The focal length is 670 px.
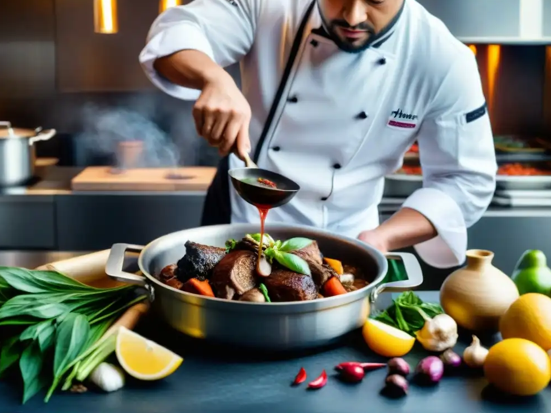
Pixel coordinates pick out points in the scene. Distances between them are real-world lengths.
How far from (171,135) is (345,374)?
8.56ft

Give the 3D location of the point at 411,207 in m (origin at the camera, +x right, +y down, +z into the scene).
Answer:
(0.36, 0.00, 1.77)

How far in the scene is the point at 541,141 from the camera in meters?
3.38

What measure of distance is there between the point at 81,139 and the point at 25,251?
28.6 inches

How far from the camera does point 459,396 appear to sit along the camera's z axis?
1020 millimetres

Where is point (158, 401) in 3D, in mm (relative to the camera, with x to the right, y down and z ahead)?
(-173, 288, 994)

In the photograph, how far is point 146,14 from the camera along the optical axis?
3.37m

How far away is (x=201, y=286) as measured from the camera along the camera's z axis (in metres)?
1.15

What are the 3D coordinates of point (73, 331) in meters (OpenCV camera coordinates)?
(-0.32, 0.20, 1.07)

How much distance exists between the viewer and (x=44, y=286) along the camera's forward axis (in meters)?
1.19

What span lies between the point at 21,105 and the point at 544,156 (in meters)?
2.63

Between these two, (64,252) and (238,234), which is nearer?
(238,234)

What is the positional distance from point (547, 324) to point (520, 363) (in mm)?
136

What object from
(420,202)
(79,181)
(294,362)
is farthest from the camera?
(79,181)

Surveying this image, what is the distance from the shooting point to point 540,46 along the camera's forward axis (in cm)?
342

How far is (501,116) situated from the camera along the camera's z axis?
11.4 ft

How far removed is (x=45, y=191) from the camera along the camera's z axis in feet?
9.96

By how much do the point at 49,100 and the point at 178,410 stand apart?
2891 mm

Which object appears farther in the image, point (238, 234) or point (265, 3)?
point (265, 3)

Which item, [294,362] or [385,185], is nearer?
[294,362]

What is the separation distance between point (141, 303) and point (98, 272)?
197 mm

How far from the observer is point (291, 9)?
180 centimetres

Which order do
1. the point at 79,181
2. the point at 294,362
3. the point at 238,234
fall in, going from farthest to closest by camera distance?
1. the point at 79,181
2. the point at 238,234
3. the point at 294,362
